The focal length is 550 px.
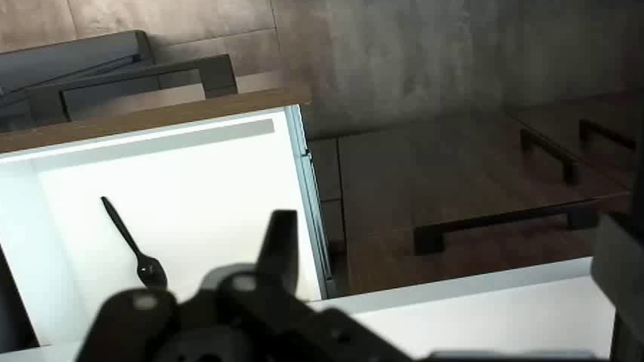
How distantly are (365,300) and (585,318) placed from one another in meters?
0.22

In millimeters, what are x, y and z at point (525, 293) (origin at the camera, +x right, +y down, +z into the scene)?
(203, 113, 545)

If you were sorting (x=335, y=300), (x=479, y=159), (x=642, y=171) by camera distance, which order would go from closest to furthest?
(x=642, y=171), (x=335, y=300), (x=479, y=159)

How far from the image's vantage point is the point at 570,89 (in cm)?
132.5

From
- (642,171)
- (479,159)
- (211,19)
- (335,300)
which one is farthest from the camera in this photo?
(211,19)

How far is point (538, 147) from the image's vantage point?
956mm

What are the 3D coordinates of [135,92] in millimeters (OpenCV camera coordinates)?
(-217, -103, 649)

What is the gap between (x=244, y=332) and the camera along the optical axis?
0.349 ft

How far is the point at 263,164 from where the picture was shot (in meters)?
0.64

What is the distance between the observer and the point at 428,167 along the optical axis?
3.168 ft

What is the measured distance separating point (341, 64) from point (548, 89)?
1.676 feet

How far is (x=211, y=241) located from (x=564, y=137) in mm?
685

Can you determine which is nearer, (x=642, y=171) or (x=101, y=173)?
(x=642, y=171)

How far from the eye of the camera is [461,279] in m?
0.58

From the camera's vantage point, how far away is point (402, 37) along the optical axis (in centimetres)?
129.3

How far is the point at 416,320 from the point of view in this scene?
0.56 meters

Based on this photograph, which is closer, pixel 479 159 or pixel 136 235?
pixel 136 235

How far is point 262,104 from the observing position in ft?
1.81

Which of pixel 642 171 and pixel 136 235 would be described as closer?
pixel 642 171

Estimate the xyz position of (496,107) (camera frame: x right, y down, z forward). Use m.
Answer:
(0.429, -0.182, 1.343)

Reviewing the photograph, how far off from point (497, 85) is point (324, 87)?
42.1 centimetres

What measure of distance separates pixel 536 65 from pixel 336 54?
1.580ft

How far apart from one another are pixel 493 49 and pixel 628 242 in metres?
1.25
